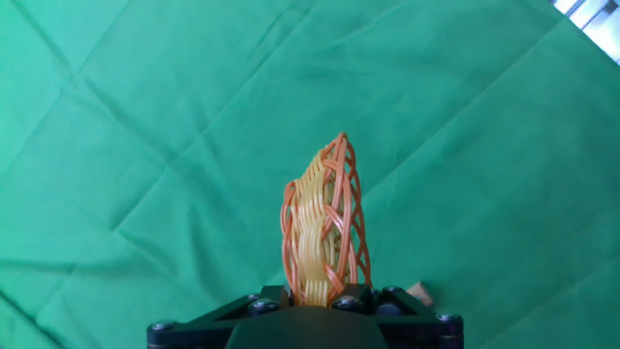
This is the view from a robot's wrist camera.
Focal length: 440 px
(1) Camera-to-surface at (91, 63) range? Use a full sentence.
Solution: Measured from the camera, the surface at (91, 63) is 54.9 centimetres away.
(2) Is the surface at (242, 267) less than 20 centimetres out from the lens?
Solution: no
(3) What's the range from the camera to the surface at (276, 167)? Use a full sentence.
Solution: The surface at (276, 167) is at a depth of 48.0 centimetres.
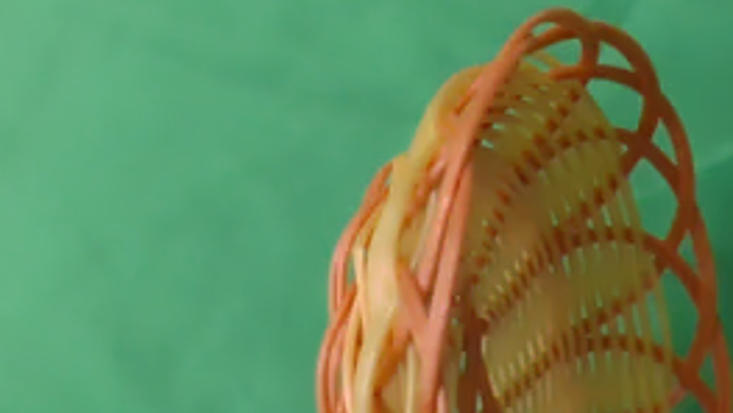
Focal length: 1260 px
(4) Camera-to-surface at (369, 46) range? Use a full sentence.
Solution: Measured from the camera, the surface at (369, 46) is 37.2 centimetres away.
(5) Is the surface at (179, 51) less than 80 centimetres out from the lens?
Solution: yes
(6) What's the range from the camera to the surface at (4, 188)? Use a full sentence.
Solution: The surface at (4, 188) is at a depth of 40.2 centimetres.
